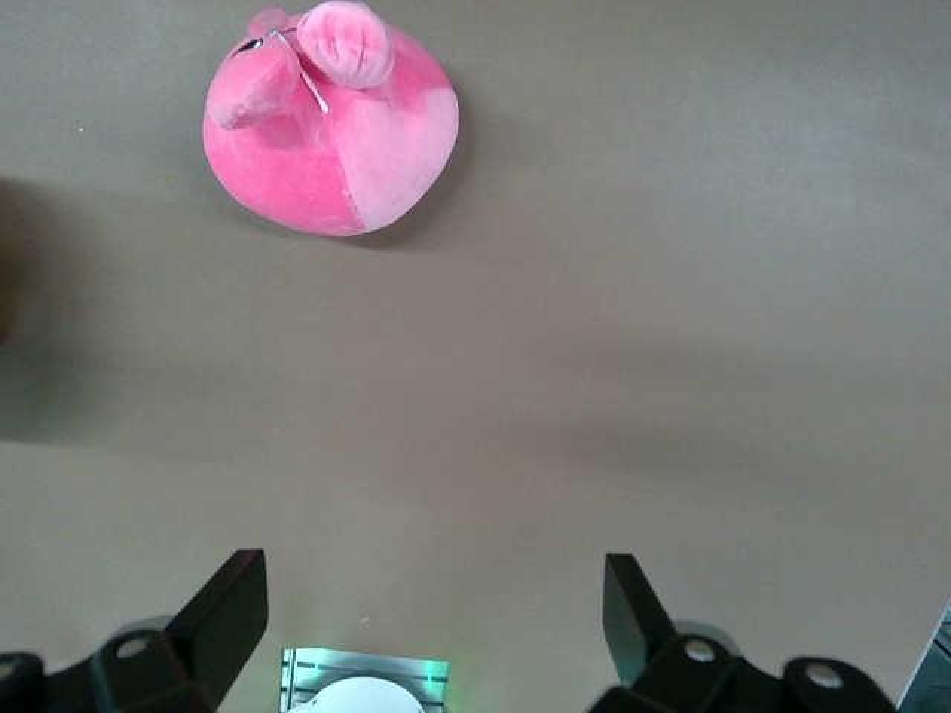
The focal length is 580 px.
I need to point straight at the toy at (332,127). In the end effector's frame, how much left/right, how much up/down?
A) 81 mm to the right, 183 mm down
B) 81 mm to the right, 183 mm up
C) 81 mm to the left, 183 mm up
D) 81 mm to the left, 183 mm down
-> C)
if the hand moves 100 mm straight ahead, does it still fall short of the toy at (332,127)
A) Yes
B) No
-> A)
